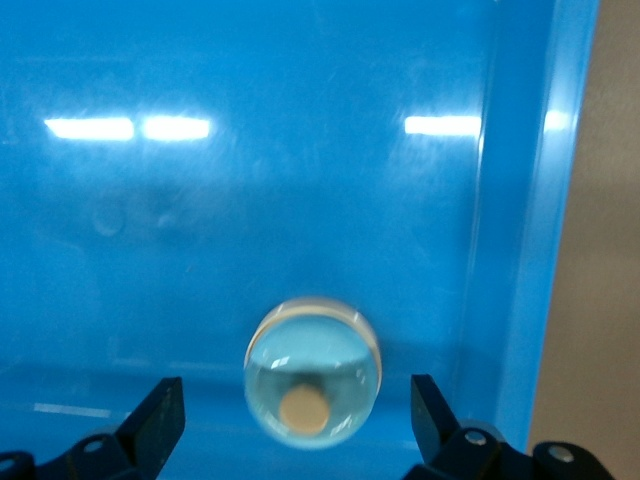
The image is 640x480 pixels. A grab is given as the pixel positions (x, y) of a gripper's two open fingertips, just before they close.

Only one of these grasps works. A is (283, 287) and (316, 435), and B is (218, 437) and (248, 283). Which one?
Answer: A

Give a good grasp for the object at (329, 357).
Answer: [[226, 340], [400, 382]]

